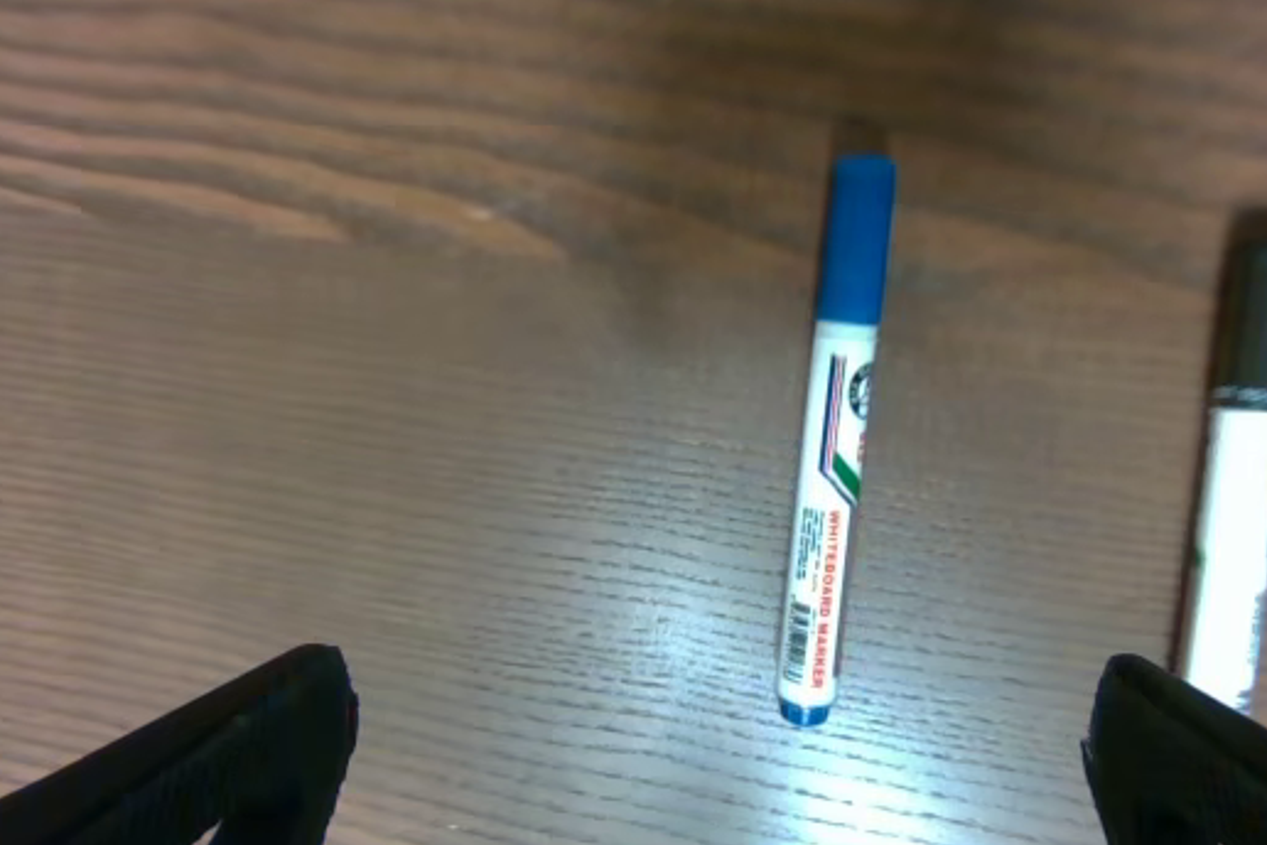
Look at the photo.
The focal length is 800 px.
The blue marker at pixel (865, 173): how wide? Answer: Close to 0.014 meters.
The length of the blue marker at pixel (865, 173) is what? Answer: I'd guess 0.138 meters.
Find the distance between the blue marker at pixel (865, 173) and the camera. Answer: I'd say 0.182 meters.
